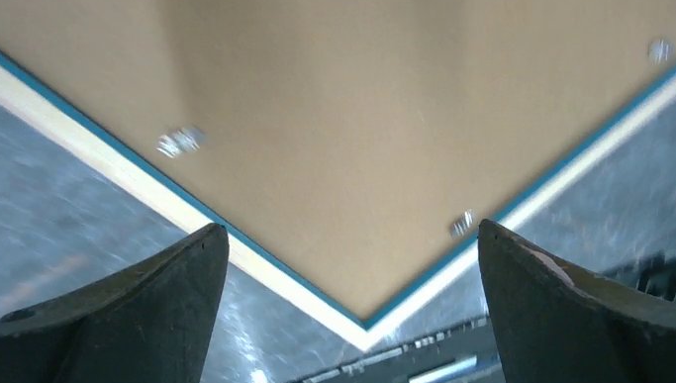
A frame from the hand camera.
the surface at [484, 147] depth (millimetres):
290
the surface at [146, 303] range from camera (millimetres):
94
range the surface at [655, 123] to the surface at [57, 143] (millimetres):
408
